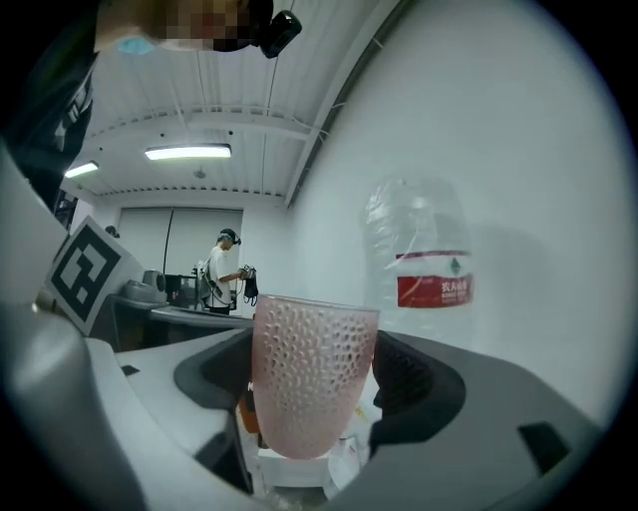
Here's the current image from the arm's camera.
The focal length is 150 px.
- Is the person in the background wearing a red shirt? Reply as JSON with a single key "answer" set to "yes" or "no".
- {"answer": "no"}
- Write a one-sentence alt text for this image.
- A wide-angle gripper view of a textured pink cup held between two dark fingertips, in a white room with people nearby.
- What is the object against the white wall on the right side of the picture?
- A large clear plastic bottle
- how far is the pink dimpled cup near [310, 372] from the surface at [268, 151] in real life
Use meters.
- ~2.46 metres
